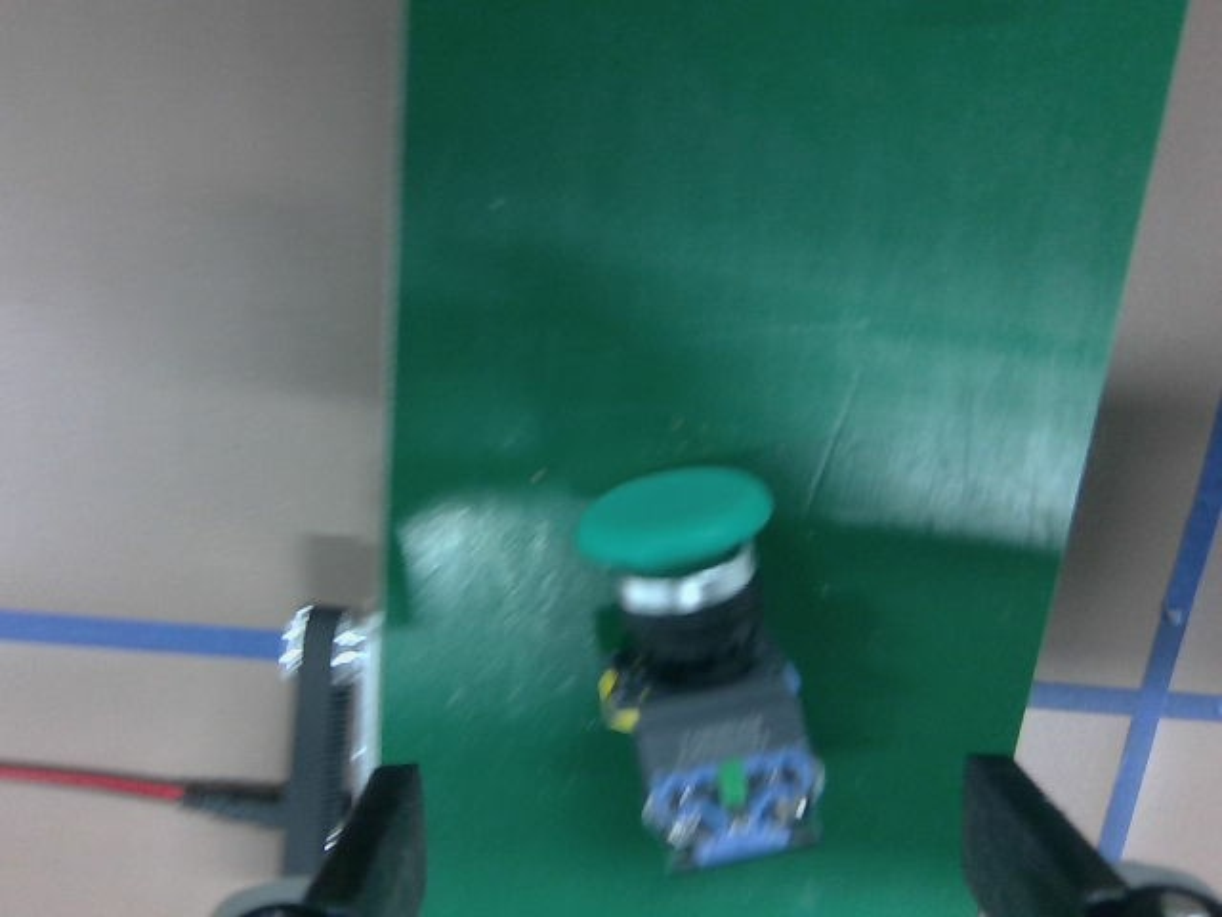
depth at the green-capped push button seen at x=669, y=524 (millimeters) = 180
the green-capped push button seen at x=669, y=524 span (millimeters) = 42
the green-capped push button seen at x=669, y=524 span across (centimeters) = 2.1
